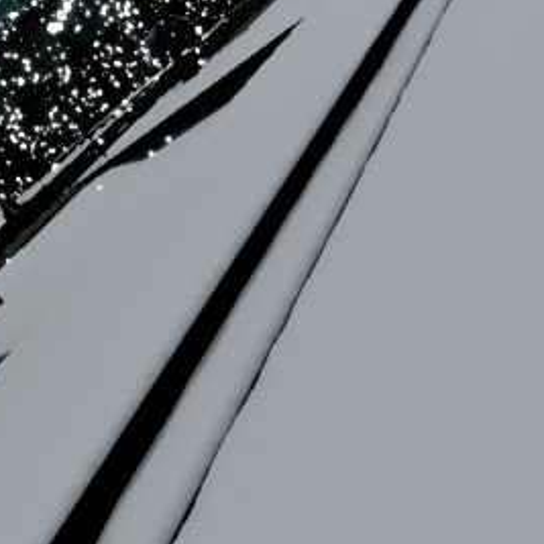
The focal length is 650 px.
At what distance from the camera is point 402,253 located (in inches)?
119

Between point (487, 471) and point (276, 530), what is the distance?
0.71m

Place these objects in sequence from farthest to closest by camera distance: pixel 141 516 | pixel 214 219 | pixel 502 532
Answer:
pixel 214 219, pixel 141 516, pixel 502 532

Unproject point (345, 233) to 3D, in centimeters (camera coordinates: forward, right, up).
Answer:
(361, 38, 22)

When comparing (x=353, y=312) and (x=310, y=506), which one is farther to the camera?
(x=353, y=312)

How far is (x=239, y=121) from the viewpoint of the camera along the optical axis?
707 centimetres

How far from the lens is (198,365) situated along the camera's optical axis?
326cm

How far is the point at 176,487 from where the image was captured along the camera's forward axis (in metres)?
2.55

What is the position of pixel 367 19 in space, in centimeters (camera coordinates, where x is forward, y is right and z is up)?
(655, 91, 251)

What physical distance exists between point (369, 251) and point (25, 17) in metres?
47.1

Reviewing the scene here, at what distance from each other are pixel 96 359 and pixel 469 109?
260 cm

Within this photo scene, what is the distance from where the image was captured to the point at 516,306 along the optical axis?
2.27 m

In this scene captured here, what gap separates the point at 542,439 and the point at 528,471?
0.37 ft

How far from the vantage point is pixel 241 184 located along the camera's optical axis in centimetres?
476

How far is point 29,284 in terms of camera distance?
36.8 feet

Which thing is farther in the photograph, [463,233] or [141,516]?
[463,233]

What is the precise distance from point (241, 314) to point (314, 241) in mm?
585

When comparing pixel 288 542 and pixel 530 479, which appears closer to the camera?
pixel 530 479

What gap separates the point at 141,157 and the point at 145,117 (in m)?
3.73

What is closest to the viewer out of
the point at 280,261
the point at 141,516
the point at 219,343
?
the point at 141,516

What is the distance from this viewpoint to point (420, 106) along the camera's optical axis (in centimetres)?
445

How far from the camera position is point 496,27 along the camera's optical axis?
4.74 metres

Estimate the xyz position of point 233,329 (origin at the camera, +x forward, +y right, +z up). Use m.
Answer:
(3.35, -0.21, -0.29)
